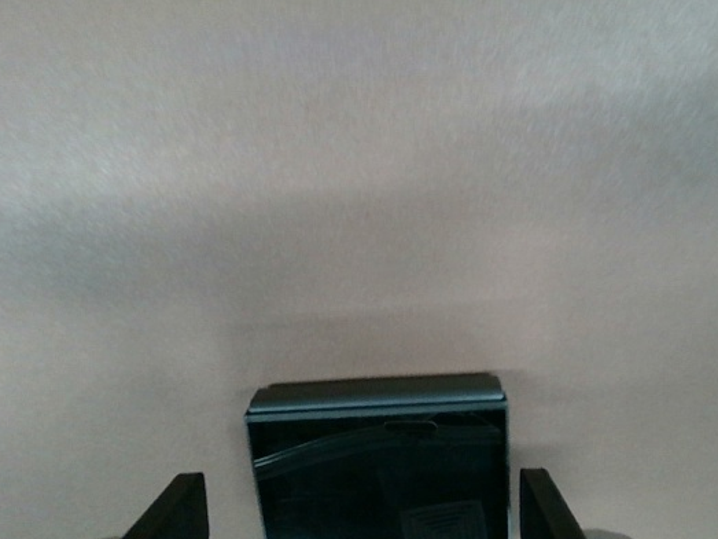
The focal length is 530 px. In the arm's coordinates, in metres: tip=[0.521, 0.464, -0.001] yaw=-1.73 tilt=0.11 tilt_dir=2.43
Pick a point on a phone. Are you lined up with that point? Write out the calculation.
Phone: pixel (383, 505)
Where the gripper would land: (363, 480)
Gap right in the picture ≈ 0.007 m
Gap up in the picture ≈ 0.000 m
Picture right, in the arm's axes = (cos(yaw), sin(yaw)) = (cos(-1.73), sin(-1.73)) = (-0.159, -0.987)
Picture up, in the arm's axes = (-sin(yaw), cos(yaw)) = (0.987, -0.159)
Move = gap right * picture right + gap up * picture up = 0.007 * (-0.159, -0.987) + 0.000 * (0.987, -0.159) = (-0.001, -0.007) m
Goal = tip + move = (0.521, 0.464) + (-0.001, -0.007) = (0.520, 0.457) m
Distance to move = sqrt((-0.001)^2 + (-0.007)^2) = 0.007 m
Lined up (within 0.02 m)? 0.007 < 0.02, so yes
